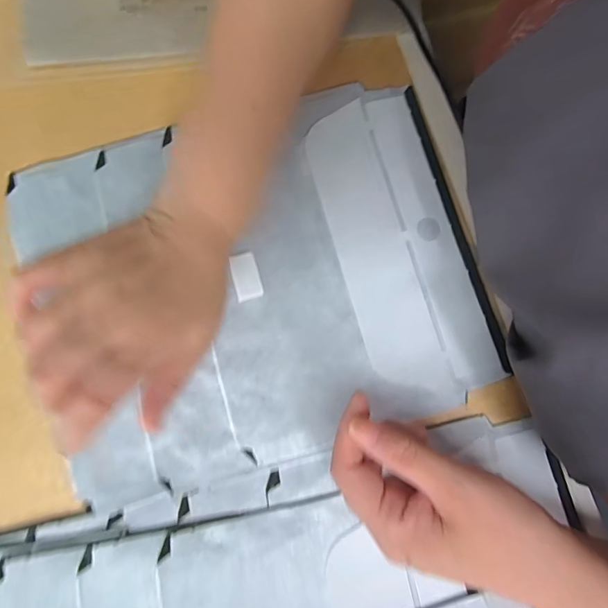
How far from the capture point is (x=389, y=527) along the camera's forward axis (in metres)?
0.210

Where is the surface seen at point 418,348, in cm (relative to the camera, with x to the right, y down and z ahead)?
(8.1, 3.2, 30.4)

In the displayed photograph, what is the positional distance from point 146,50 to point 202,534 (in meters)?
0.354

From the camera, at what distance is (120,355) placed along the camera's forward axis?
206 millimetres

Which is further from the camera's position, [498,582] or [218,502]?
[218,502]

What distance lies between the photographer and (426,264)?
31.5cm

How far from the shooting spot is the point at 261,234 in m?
0.307

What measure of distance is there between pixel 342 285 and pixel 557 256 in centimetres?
13.4

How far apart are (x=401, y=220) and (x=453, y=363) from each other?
11.1 centimetres

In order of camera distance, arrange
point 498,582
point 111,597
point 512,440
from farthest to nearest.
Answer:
point 512,440
point 111,597
point 498,582

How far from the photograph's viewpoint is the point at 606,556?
22.1 centimetres

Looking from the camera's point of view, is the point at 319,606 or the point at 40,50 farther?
the point at 40,50

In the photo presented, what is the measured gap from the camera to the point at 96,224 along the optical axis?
31.0cm

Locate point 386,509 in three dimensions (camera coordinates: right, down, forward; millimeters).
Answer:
(41, 103, 213)

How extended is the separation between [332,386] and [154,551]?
0.155 m

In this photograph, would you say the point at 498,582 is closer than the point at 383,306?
Yes

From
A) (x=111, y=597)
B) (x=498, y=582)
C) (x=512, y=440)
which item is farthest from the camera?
(x=512, y=440)

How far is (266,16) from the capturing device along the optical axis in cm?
23.3

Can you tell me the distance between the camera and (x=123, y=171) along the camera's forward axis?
0.316 meters

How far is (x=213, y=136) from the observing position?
24.4cm

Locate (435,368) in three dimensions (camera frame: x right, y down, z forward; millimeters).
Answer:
(92, 46, 302)

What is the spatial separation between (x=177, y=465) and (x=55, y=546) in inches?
3.49

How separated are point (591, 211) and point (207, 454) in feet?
0.865
